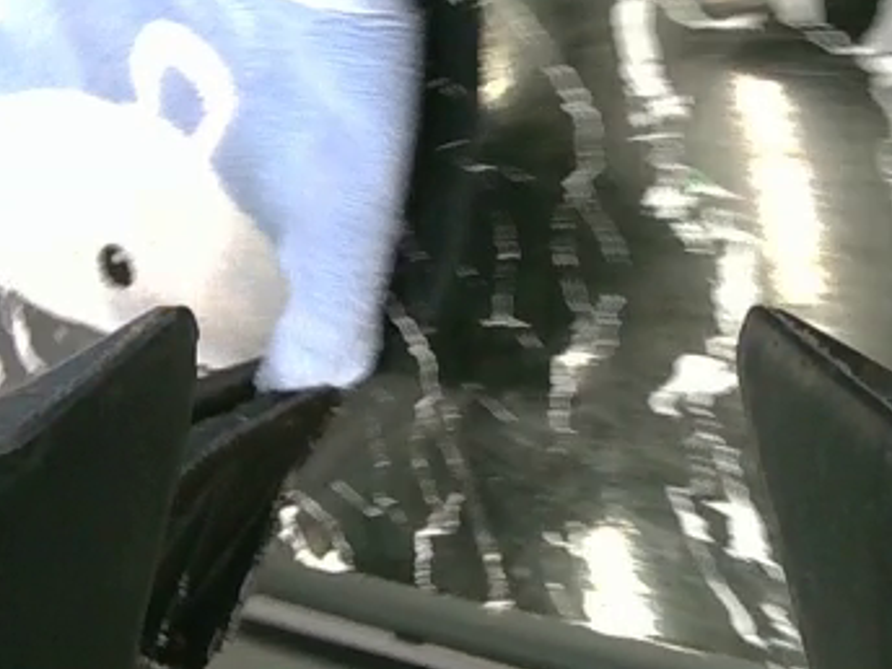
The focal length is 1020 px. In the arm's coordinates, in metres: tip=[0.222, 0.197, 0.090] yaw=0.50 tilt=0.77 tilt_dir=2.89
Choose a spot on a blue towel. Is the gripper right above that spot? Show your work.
Blue towel: pixel (117, 110)
Spot straight below the gripper: (686, 180)
Error right in the picture ≈ -0.157 m
Error up in the picture ≈ -0.005 m (as if seen from straight overhead; perspective puts the point's pixel above the landing spot)
Picture right, in the arm's axes = (cos(yaw), sin(yaw)) = (cos(0.50), sin(0.50)) = (0.878, 0.479)
Picture up, in the arm's axes = (-sin(yaw), cos(yaw)) = (-0.479, 0.878)
Move = error right × picture right + error up × picture up = -0.157 × (0.878, 0.479) + (-0.005) × (-0.479, 0.878) = (-0.135, -0.080) m
New position = tip + move = (0.222, 0.197) + (-0.135, -0.080) = (0.087, 0.117) m
Distance to move = √((-0.135)² + (-0.080)²) = 0.157 m
Lined up (within 0.02 m)? 0.157 ≥ 0.02, so no
